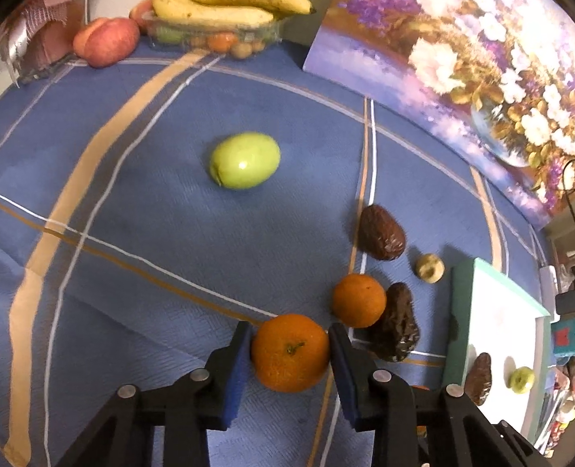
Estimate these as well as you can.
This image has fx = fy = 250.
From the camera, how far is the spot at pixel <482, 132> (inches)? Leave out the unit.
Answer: 10.4
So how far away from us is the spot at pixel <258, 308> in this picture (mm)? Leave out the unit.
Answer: 147
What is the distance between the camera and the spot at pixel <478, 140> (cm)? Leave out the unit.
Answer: 27.7
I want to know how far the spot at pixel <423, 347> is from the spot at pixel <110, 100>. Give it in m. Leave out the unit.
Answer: 0.375
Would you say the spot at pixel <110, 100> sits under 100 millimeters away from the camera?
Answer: no
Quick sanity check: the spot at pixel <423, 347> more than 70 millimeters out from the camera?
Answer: yes
